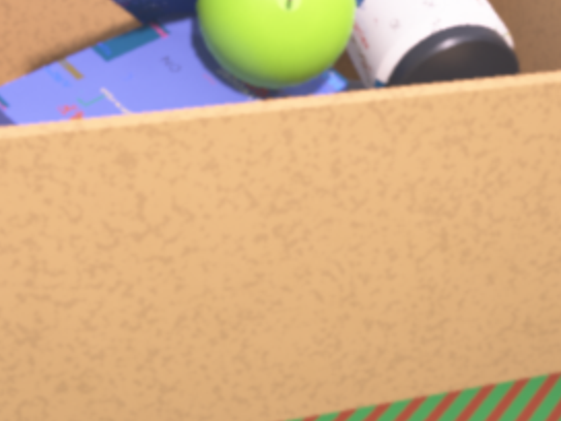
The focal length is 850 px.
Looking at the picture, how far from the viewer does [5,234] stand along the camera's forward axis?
0.313 m

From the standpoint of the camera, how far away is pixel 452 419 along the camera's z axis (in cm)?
41.5

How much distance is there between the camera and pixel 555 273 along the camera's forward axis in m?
0.400

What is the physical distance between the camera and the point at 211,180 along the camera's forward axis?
0.323m

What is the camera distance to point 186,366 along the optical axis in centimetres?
37.4
